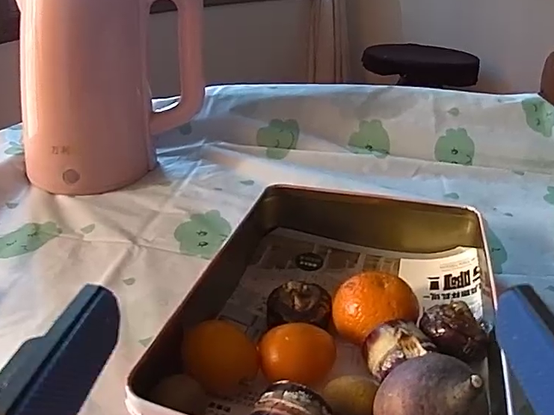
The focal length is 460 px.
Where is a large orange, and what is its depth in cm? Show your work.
Position in the image: (370, 300)
Edges: (332, 320), (410, 287)
Size in the image = √((410 - 332)² + (320 - 287)²) = 85 px
Real size ≈ 4.4 cm
Distance from the camera = focal length · real size / size in the image = 460 · 4.4 / 85 = 23.8 cm
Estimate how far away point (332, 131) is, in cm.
48.9
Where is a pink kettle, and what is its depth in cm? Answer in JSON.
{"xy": [92, 124], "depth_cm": 38.1}
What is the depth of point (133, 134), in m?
0.416
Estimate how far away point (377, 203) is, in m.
0.309
